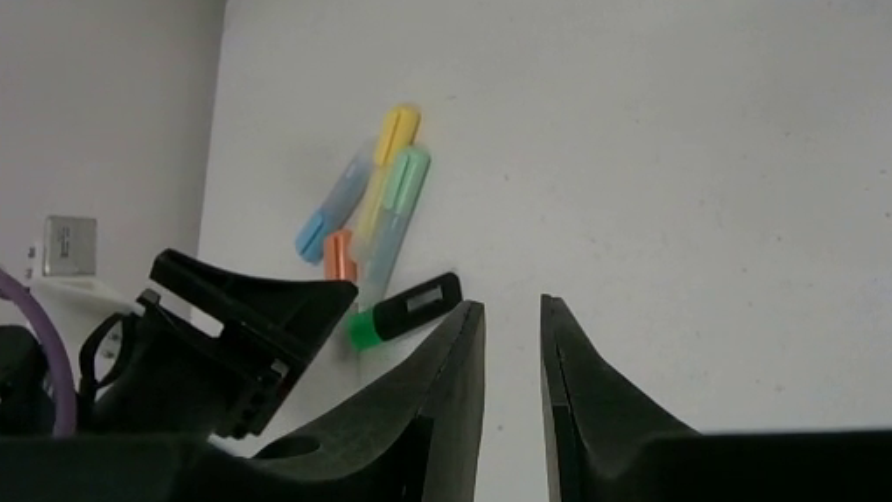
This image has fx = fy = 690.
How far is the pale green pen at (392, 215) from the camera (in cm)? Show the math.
Actual span ≈ 12.5 cm
Edges: (360, 310), (417, 145)
Span in the image = sqrt((417 - 360)^2 + (310 - 145)^2) = 175 px
Depth = focal length * actual span / span in the image = 690 * 12.5 / 175 = 49.3 cm
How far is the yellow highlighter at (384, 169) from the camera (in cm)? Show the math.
Actual span ≈ 11.7 cm
Edges: (355, 260), (406, 106)
Span in the image = sqrt((406 - 355)^2 + (260 - 106)^2) = 162 px
Depth = focal length * actual span / span in the image = 690 * 11.7 / 162 = 49.8 cm
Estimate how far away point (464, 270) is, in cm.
43.3
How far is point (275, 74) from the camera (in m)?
0.65
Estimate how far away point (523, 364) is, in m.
0.39
